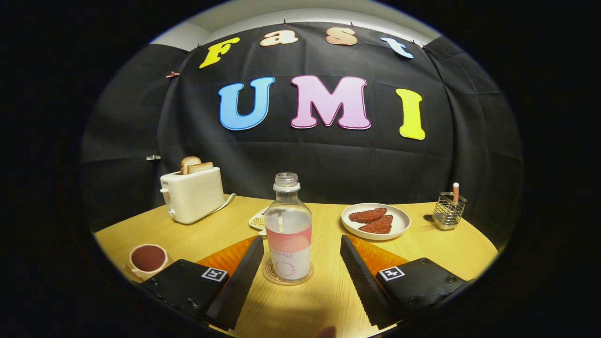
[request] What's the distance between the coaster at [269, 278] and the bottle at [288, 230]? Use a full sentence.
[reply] The straight-line distance between the coaster and the bottle is 13 cm.
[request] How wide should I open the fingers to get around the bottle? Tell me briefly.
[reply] The bottle has a width of 5 cm.
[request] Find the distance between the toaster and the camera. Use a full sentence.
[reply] The photo places the toaster at a depth of 35 cm.
